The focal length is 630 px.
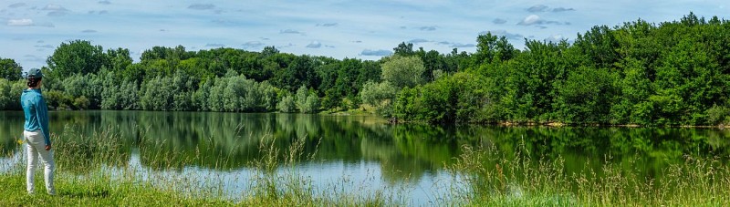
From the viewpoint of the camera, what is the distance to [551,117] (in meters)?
56.2

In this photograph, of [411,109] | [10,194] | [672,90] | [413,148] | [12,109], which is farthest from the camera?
[12,109]

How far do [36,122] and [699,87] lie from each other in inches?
2023

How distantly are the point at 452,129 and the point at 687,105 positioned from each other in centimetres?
1915

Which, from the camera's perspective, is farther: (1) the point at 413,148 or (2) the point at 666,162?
(1) the point at 413,148

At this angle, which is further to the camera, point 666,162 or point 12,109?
point 12,109

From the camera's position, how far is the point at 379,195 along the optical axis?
10031 millimetres

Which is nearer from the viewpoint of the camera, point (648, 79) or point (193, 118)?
point (648, 79)

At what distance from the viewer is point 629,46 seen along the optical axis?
2239 inches

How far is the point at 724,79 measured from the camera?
49125mm

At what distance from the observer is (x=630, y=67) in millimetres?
54688

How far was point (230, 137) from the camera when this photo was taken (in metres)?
35.6

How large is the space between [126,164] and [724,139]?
33.6 metres

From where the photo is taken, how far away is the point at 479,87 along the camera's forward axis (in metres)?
60.2

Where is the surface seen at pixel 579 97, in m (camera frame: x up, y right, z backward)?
(0.55, 18.58, -54.47)

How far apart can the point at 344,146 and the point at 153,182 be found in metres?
19.9

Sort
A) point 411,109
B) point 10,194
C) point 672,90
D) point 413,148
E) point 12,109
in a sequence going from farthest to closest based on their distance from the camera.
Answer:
point 12,109
point 411,109
point 672,90
point 413,148
point 10,194

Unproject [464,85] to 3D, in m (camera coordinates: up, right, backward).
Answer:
(1.75, 9.51, -60.47)

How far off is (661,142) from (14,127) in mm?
37219

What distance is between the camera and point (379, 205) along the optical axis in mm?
10180

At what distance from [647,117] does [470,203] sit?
47.3 m

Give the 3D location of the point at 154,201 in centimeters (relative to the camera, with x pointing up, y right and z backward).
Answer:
(-139, -300, -897)

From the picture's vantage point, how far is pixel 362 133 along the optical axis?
4203cm
